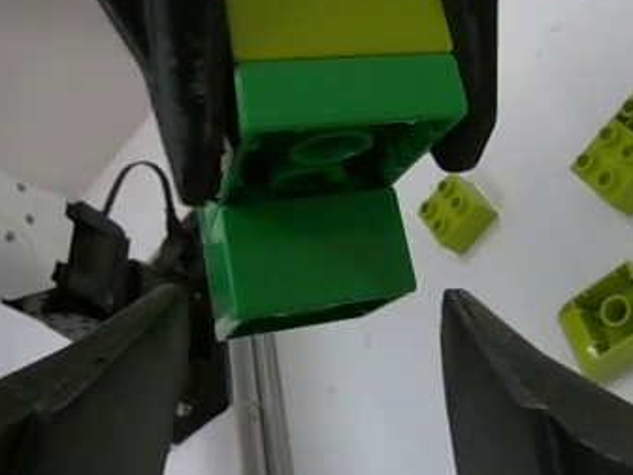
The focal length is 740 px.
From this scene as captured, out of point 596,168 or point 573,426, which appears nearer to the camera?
point 573,426

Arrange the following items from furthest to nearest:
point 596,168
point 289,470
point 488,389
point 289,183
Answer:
point 289,470 → point 596,168 → point 289,183 → point 488,389

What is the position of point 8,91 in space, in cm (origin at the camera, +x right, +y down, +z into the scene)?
(-32.1, -15.3, 77.3)

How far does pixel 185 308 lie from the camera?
0.495 feet

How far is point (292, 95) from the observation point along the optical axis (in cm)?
9.5

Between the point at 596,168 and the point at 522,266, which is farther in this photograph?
the point at 522,266

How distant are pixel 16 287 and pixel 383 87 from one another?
44.9 centimetres

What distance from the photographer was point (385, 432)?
420 mm

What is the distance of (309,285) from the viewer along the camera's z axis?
0.122 meters

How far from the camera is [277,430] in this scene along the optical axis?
0.492 m

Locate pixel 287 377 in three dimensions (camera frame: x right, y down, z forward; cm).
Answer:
(-1.9, 9.4, 50.4)

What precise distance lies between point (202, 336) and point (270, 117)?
0.497 meters

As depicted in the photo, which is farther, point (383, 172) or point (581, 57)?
point (581, 57)

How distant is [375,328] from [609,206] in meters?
0.162

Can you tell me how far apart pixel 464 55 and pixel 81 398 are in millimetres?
68

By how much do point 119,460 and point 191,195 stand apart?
40 mm

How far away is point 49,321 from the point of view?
52.5 centimetres

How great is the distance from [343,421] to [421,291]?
3.62 inches

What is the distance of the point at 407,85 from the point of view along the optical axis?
0.324 feet

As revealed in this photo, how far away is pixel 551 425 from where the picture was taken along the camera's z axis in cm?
7.9

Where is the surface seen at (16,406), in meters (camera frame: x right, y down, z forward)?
(-0.034, 0.019, 0.086)

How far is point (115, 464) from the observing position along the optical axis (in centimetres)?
10.6

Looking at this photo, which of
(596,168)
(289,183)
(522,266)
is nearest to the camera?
(289,183)
